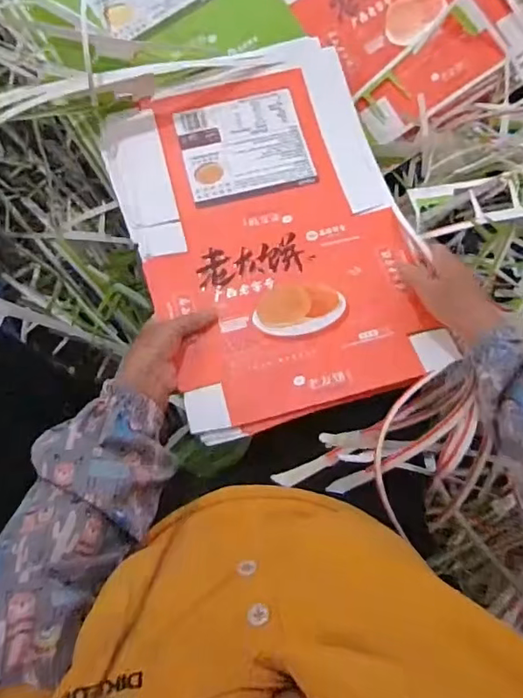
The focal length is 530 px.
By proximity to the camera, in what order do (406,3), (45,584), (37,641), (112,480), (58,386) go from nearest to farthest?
1. (37,641)
2. (45,584)
3. (112,480)
4. (58,386)
5. (406,3)

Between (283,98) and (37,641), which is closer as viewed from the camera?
(37,641)

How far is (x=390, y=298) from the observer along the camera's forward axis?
0.594 metres

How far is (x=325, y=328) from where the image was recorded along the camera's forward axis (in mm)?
587

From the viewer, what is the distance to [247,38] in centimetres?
73.3

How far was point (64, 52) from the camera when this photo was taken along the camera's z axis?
70.9cm

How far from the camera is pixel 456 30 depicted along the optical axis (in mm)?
772

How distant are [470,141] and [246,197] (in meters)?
0.359

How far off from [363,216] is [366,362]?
0.196 meters

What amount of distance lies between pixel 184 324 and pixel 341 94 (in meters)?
0.388

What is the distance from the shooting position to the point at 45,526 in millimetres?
418

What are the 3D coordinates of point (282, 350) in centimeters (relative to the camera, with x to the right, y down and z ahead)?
(2.2, 0.1, 57.4)

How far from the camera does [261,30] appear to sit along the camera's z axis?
0.736m

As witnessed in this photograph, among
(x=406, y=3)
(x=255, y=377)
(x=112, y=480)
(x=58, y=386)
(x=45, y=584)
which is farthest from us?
(x=406, y=3)

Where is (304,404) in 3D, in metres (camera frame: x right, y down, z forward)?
(0.045, 0.057, 0.549)

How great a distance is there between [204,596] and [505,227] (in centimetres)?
58.8

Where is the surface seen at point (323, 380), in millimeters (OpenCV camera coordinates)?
(64, 33, 556)

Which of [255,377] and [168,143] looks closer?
[255,377]

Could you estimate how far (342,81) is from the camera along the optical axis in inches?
28.18

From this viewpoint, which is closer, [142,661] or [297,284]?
[142,661]

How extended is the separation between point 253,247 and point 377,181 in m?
0.185

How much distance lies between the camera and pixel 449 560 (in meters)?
0.709

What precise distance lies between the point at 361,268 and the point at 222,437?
0.821 feet
